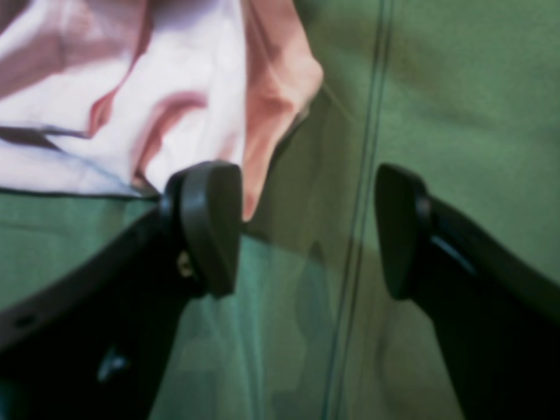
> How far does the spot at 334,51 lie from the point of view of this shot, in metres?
Roughly 0.168 metres from the viewpoint.
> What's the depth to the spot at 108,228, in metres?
Depth: 0.184 metres.
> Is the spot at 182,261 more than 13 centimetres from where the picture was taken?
nope
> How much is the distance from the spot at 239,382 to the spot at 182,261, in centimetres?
My estimate is 12.1 centimetres.
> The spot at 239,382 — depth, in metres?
Depth: 0.178 metres.
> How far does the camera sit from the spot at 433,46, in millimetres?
Roughly 163 millimetres from the viewpoint.
